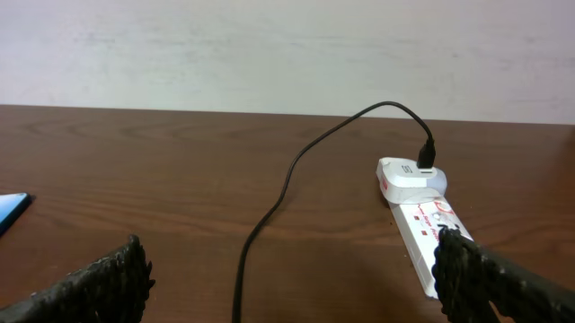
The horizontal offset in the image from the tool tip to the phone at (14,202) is 13.1 inches left.
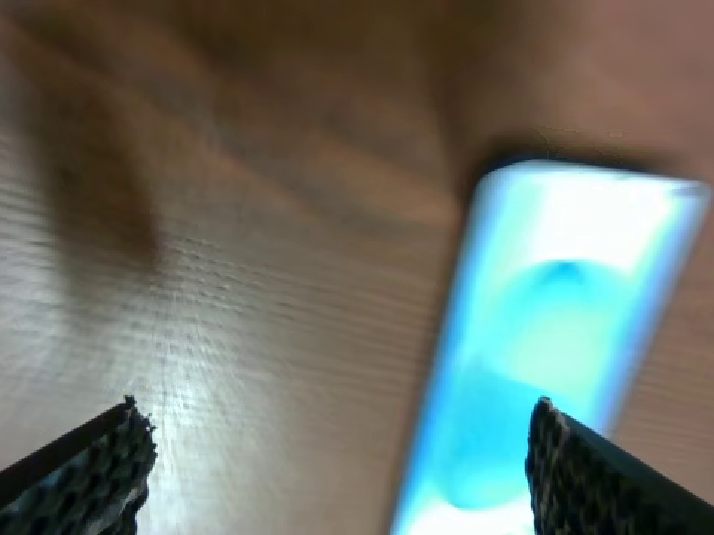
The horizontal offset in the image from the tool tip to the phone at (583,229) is 3.0 inches right.
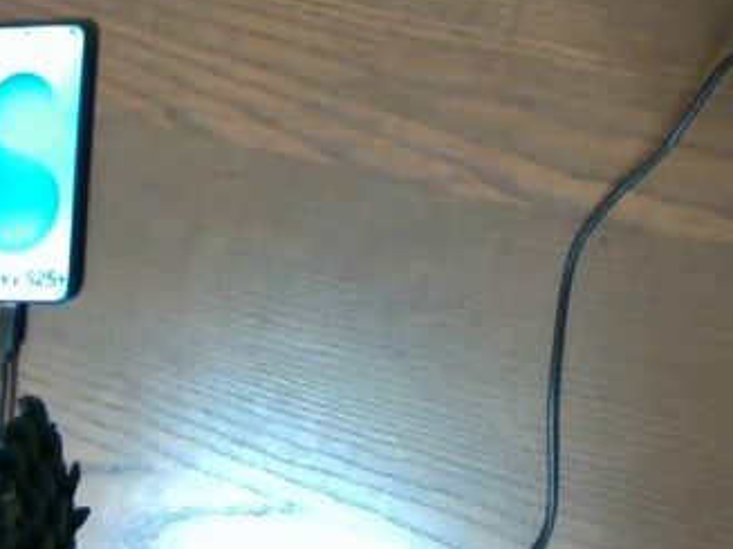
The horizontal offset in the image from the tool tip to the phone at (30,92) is 8.4 inches left.
